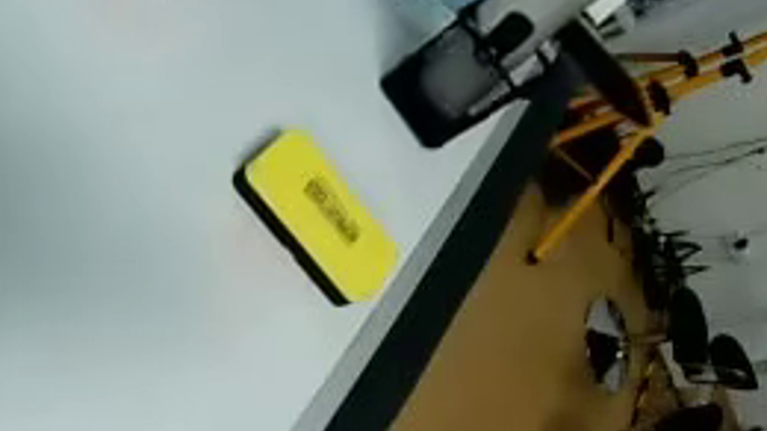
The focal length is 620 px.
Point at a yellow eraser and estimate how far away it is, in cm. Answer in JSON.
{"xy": [290, 184], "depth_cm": 36.1}
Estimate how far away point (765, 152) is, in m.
2.114
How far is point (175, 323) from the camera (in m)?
0.325
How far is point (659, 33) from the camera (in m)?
2.040
